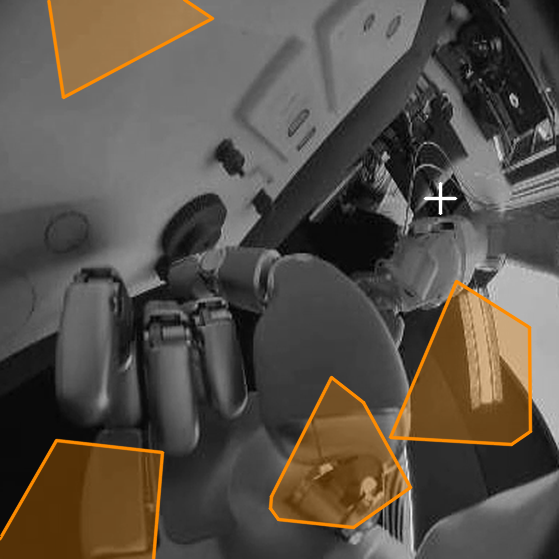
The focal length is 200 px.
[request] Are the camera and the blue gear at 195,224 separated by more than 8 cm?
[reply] Yes
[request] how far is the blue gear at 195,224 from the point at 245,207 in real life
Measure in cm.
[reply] Around 9.2 cm
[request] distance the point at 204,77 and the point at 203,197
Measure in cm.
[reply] Around 8.0 cm
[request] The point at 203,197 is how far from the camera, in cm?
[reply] Around 13.6 cm
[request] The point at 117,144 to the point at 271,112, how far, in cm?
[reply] Around 9.3 cm
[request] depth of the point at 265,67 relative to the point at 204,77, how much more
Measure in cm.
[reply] Around 2.1 cm
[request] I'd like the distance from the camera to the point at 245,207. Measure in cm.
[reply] Around 22.1 cm
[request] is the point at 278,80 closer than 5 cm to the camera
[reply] No
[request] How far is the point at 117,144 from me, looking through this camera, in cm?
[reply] Around 5.3 cm
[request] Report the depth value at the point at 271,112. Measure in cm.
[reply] Around 11.1 cm
